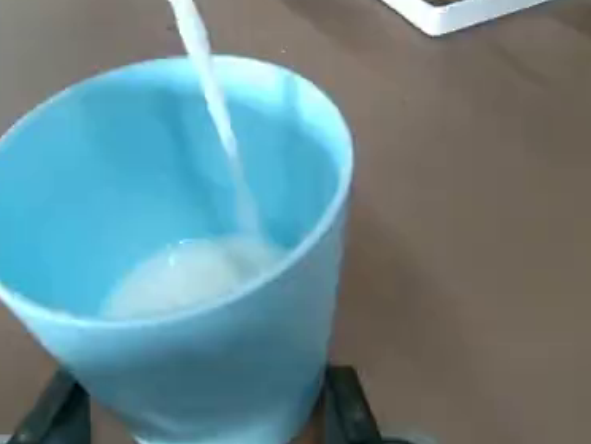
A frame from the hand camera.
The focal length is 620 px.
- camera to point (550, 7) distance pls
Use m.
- 0.304 m
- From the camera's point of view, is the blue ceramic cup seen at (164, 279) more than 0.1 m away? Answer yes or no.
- yes
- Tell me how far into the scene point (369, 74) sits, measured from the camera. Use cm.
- 27.9 cm
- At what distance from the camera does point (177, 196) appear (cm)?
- 16.7 cm
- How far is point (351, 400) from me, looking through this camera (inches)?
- 5.1 in
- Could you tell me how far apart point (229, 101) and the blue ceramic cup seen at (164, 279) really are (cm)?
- 5.5 cm
